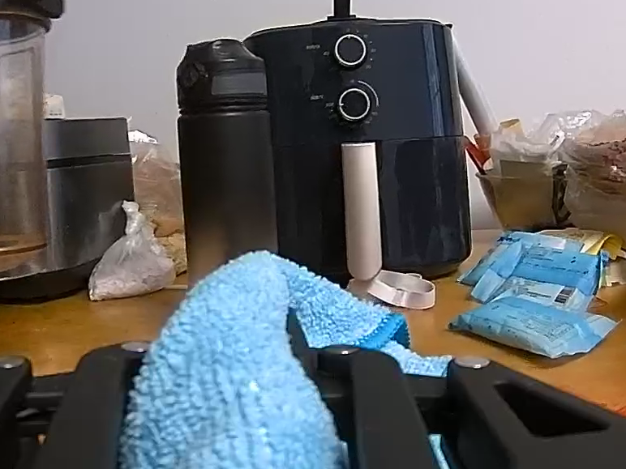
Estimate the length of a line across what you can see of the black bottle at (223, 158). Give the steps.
True size ≈ 7.2 cm
Opposite edges: (180, 162), (272, 155)
Size in the image = √((272 - 180)² + (162 - 155)²) = 92 px
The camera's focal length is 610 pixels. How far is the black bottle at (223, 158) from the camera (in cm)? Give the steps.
Depth = focal length · true size / size in the image = 610 · 7.2 / 92 = 47.7 cm
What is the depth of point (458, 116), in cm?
65.0
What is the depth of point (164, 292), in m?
0.690
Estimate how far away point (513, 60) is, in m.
1.016
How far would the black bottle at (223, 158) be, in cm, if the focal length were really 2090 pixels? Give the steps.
Depth = focal length · true size / size in the image = 2090 · 7.2 / 92 = 163.6 cm
